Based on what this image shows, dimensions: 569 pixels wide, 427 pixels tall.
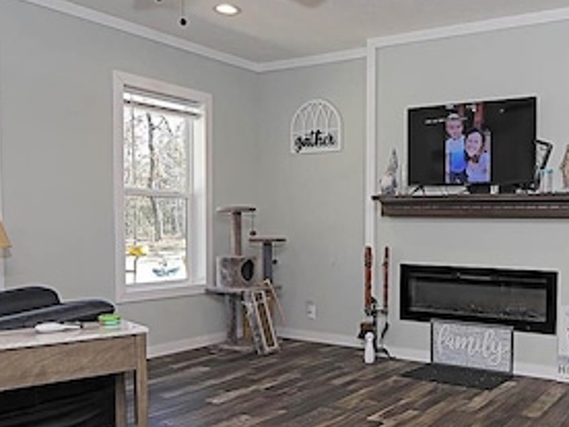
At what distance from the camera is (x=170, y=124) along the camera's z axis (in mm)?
5482

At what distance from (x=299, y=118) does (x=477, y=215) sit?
6.77 feet

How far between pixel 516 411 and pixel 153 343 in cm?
296

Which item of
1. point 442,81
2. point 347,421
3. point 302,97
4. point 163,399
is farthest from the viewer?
point 302,97

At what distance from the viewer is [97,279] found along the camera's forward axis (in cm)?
480

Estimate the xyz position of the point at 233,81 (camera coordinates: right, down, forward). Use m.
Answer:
(-0.39, -1.17, 5.85)

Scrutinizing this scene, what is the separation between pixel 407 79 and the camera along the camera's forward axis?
483cm

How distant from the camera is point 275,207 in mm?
5917

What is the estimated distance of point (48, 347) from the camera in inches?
99.9

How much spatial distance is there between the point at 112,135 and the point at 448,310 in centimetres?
281

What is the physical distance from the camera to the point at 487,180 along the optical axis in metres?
4.26

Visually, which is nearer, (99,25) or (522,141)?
(522,141)

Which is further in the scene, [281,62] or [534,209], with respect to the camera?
[281,62]

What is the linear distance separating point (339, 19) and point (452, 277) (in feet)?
6.81

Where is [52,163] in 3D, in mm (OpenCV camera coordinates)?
(-1483, -308, 4614)

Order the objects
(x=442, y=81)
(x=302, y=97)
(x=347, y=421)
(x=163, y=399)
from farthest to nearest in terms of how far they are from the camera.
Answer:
(x=302, y=97) > (x=442, y=81) > (x=163, y=399) > (x=347, y=421)

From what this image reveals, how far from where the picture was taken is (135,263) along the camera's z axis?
520 centimetres

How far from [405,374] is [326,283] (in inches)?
55.4

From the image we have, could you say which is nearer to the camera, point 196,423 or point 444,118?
point 196,423

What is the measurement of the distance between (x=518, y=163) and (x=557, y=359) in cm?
142

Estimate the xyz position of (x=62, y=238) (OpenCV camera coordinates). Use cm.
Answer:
(-145, 19, 465)

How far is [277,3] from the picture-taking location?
4.31 meters

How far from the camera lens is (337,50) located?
5.41m
